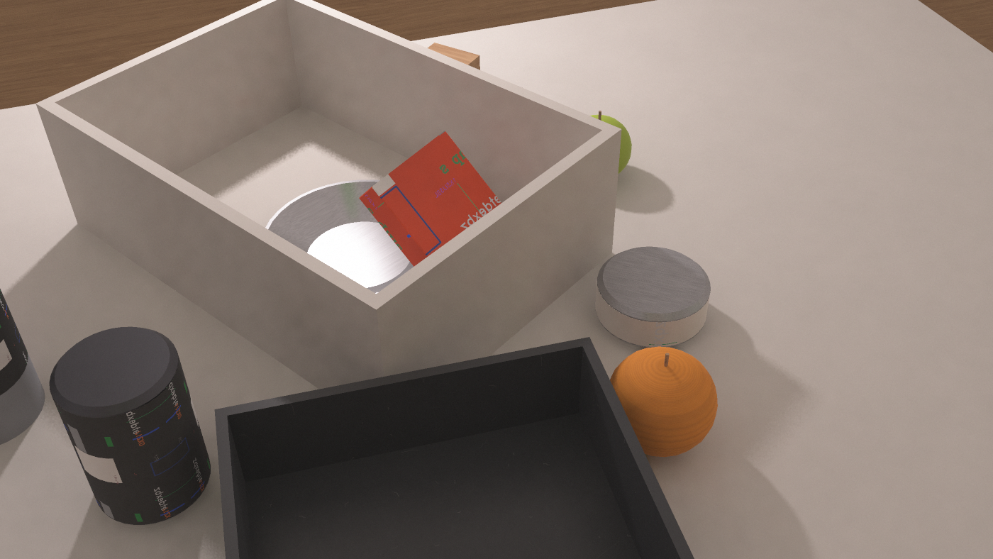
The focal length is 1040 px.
[INFO] the can @ x=132, y=423 range from camera: 600 mm.
[INFO] depth of the surface at x=28, y=272: 853 mm.
[INFO] depth at the box @ x=430, y=198: 798 mm.
[INFO] deeper of the surface at x=500, y=538 and the surface at x=203, y=23: The surface at x=203, y=23.
[INFO] distance camera to the surface at x=889, y=531: 651 mm.
[INFO] camera depth of the surface at x=228, y=264: 741 mm.
